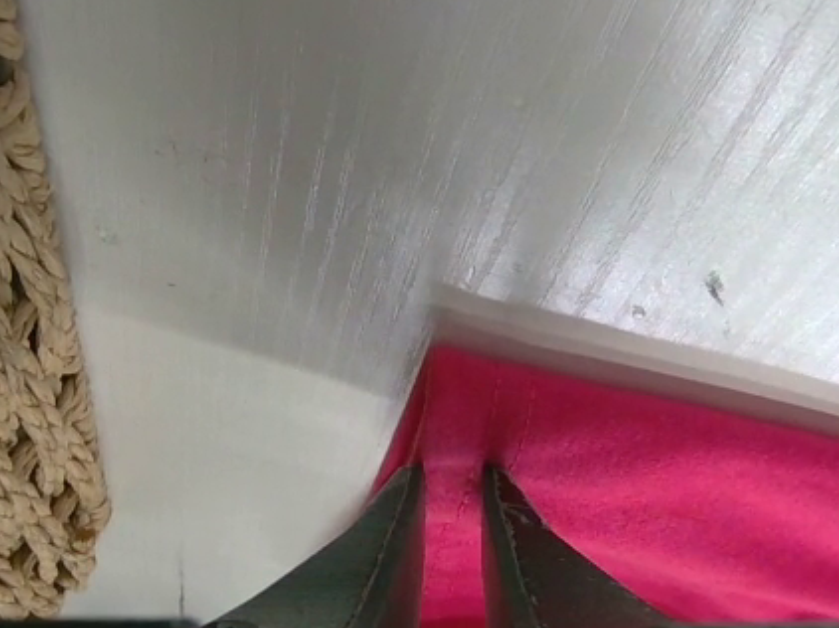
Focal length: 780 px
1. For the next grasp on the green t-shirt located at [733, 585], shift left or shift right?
Not in view.
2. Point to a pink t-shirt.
[772, 521]
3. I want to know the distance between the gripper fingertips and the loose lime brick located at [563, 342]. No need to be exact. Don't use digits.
Loose lime brick not visible.
